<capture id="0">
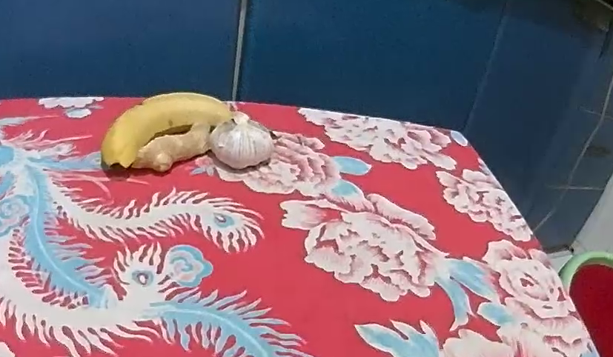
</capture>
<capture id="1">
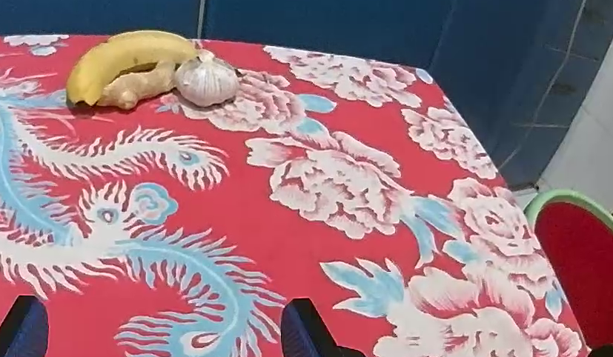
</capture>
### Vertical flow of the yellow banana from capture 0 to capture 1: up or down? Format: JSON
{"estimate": "up"}

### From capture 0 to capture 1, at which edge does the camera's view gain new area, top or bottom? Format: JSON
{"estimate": "bottom"}

